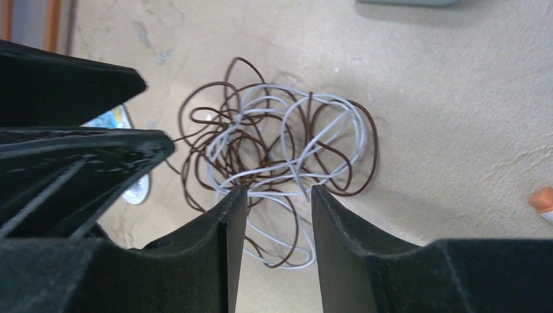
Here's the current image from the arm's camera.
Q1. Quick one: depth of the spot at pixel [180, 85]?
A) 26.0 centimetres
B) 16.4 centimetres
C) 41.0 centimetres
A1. A) 26.0 centimetres

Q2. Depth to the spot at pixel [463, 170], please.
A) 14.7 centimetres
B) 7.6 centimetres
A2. A) 14.7 centimetres

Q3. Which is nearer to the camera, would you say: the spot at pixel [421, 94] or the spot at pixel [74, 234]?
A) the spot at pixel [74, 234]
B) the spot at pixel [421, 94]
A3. A) the spot at pixel [74, 234]

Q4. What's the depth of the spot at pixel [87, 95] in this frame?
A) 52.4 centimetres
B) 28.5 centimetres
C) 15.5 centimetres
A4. C) 15.5 centimetres

